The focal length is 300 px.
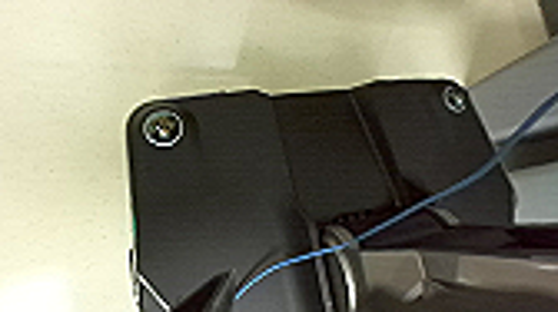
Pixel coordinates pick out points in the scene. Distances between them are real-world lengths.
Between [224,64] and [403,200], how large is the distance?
0.565 meters

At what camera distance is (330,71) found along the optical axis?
88.8 centimetres

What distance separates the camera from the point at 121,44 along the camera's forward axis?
74.8 cm

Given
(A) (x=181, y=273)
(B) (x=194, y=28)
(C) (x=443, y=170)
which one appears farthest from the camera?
(B) (x=194, y=28)

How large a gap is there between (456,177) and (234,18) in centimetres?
68.9

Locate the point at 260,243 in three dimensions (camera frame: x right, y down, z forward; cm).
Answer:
(-2.4, 12.0, 40.9)

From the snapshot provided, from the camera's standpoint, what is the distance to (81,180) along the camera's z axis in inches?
25.78

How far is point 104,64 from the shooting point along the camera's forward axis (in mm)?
726

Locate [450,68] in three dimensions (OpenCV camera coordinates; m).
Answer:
(0.580, -0.298, 1.019)

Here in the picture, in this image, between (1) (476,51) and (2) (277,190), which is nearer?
(2) (277,190)

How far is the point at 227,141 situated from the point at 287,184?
0.111 meters

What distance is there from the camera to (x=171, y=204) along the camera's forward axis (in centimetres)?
41.1

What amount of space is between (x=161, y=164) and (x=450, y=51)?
3.417ft

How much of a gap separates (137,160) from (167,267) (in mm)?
149

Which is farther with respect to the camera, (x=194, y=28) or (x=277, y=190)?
(x=194, y=28)

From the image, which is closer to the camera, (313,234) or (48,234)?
(313,234)

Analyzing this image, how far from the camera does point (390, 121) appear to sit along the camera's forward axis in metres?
0.539

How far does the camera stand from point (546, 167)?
29.95 inches

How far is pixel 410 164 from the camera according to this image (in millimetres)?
517

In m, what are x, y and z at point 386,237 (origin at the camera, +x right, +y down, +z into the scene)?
(0.129, 0.097, 0.358)

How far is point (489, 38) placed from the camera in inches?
43.57

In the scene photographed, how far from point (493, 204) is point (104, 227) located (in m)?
0.766

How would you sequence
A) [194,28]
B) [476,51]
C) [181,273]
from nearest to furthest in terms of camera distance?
[181,273]
[194,28]
[476,51]
